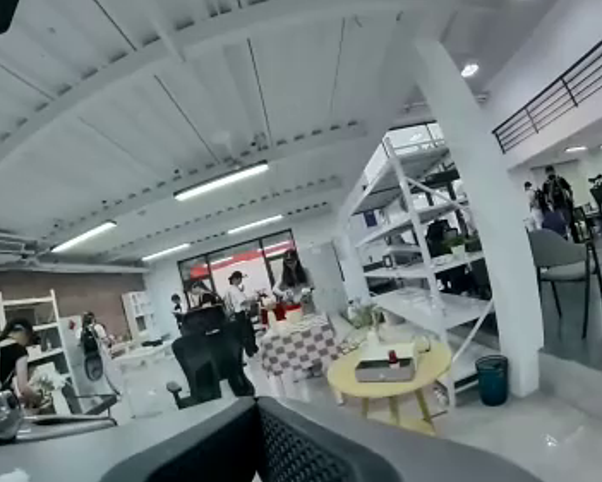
1. Say whether the spot at pixel (340,36) is located less than 1 m from the camera that shot this. (Y/N)
N
2. Say whether the box at (388,371) is located less than 0.8 m from the camera that shot this. (Y/N)
N
3. Say whether the spot at pixel (222,115) is located less than 4.8 m from the camera that shot this. (Y/N)
Y
4. Say whether the spot at pixel (218,369) is located less than 0.8 m from the camera that shot this. (Y/N)
N
